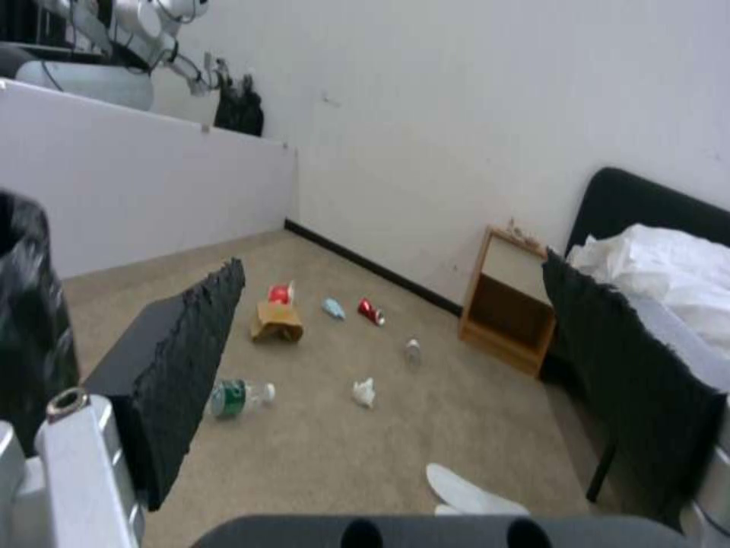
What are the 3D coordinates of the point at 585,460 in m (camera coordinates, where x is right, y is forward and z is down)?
(0.786, 1.318, 0.496)

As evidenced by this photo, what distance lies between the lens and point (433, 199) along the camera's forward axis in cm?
213.3

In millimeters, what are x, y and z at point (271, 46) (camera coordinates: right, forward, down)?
(-589, 2278, -1072)

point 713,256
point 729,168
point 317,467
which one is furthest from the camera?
point 729,168

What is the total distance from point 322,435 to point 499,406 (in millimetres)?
799

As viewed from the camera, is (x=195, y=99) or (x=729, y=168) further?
(x=195, y=99)

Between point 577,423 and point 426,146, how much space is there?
1.287 m

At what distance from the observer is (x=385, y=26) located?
208.7cm

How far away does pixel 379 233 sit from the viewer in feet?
7.309

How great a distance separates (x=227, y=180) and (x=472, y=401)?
1285 millimetres

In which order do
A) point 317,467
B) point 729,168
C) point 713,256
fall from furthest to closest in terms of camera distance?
point 729,168
point 713,256
point 317,467

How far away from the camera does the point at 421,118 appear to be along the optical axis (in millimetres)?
2096

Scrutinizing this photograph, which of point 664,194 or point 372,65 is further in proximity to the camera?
point 372,65

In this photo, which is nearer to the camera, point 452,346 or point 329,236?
point 452,346

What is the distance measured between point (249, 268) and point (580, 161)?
5.571 ft

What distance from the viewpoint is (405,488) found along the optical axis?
899 mm

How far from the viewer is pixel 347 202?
2260 millimetres

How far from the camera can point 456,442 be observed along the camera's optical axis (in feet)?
3.722

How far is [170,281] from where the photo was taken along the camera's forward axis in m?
1.306

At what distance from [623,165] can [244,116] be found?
6.985ft

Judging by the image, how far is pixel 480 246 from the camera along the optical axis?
2.092 metres

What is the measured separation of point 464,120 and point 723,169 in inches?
47.46

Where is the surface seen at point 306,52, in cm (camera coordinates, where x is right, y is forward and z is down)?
(-36.4, 222.8, -101.6)
